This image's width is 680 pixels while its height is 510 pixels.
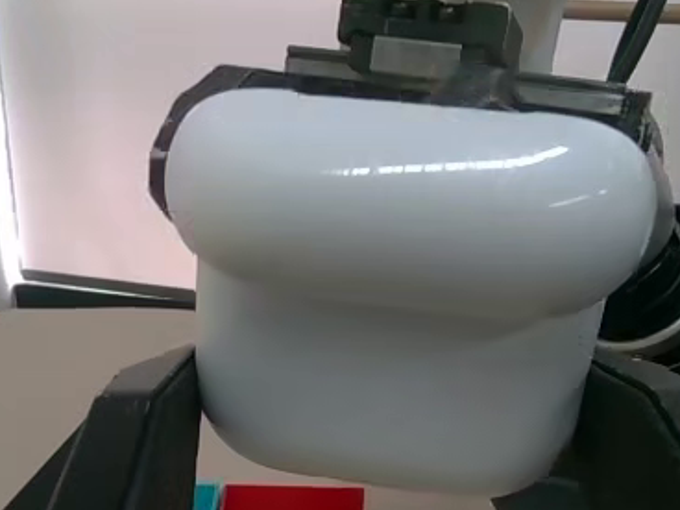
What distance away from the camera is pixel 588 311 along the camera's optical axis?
85 mm

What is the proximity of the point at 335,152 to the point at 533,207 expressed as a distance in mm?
20

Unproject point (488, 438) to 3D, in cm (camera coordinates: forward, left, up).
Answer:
(8.9, -1.8, -2.3)

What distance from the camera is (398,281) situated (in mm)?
75

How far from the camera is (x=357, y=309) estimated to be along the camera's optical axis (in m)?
0.085

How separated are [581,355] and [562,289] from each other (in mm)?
19

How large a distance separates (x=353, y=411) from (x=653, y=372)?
37mm

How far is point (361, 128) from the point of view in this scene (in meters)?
0.077

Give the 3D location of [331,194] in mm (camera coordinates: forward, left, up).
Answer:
(73, 1, 6)

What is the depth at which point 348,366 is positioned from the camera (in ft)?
0.290

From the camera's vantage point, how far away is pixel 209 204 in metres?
0.077

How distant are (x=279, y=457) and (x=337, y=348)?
0.019 metres

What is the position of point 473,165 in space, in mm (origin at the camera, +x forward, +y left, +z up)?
(73, -13, 9)

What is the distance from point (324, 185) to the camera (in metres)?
0.074

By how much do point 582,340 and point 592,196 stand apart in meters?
0.023

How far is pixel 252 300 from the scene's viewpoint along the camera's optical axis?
0.287ft

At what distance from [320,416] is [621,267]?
4.0 centimetres

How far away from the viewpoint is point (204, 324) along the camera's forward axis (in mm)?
93
